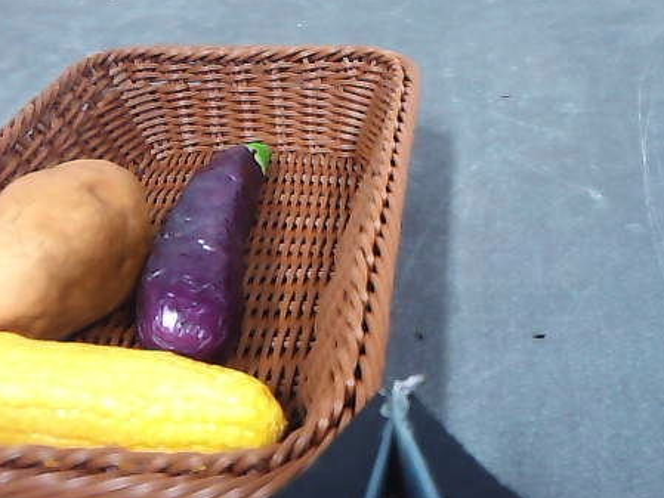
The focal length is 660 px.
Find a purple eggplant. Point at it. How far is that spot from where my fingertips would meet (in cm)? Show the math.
Where the fingertips would meet: at (401, 405), depth: about 13.4 cm
Purple eggplant: at (191, 278), depth: about 24.3 cm
Forward = object depth - fingertip depth = 24.3 - 13.4 = 10.9 cm
Right of the fingertips: about -7.7 cm
Down from the fingertips: about -2.5 cm
Distance = sqrt(forward^2 + right^2 + down^2) = sqrt(10.9^2 + (-7.7)^2 + (-2.5)^2) = 13.6 cm
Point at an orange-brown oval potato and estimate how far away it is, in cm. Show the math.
Position in the image: (46, 260)
Opposite edges: (10, 184), (85, 323)
Apparent span = sqrt((85 - 10)^2 + (323 - 184)^2) = 158 px
True span: about 6.0 cm
Depth = focal length * true span / apparent span = 660 * 6.0 / 158 = 25.1 cm
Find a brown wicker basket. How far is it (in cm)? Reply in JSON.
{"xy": [333, 110], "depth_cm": 38.3}
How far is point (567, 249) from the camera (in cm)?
33.9
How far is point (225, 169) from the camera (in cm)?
31.1
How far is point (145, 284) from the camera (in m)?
0.243
